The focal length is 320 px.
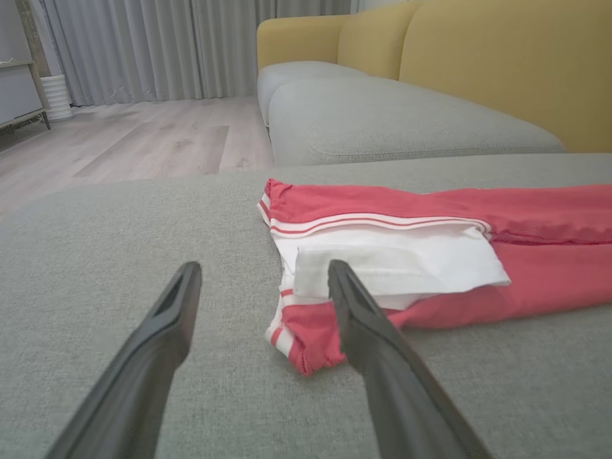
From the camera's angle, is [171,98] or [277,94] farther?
[171,98]

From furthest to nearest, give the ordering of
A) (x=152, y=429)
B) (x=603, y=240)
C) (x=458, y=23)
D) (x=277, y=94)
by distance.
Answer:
(x=277, y=94) → (x=458, y=23) → (x=603, y=240) → (x=152, y=429)

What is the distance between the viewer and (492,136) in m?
0.688

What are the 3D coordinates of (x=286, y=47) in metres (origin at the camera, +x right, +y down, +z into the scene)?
(-0.160, -1.440, 2.579)

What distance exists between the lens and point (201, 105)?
3.062m

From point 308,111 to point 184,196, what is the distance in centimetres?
62.6

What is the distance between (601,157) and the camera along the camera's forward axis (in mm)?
491

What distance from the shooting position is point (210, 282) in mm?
223

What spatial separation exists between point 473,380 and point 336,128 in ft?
2.028

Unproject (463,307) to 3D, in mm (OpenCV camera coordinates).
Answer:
(88, 44, 189)

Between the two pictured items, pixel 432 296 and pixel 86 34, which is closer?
pixel 432 296

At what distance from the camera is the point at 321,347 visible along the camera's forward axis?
0.171m

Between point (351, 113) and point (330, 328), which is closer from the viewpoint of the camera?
point (330, 328)

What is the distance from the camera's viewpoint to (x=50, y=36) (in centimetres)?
286.8

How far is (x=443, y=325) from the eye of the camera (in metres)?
0.192

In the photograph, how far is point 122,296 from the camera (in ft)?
0.682

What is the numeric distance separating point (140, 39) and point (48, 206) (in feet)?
11.690

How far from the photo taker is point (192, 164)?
158.5 centimetres

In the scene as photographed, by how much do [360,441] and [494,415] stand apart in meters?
0.067

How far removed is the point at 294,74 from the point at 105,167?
43.23 inches

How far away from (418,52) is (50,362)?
5.272 feet

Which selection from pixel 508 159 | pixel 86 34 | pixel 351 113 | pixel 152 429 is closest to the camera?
pixel 152 429

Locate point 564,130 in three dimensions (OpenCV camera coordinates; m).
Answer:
(0.566, -0.217, 0.770)
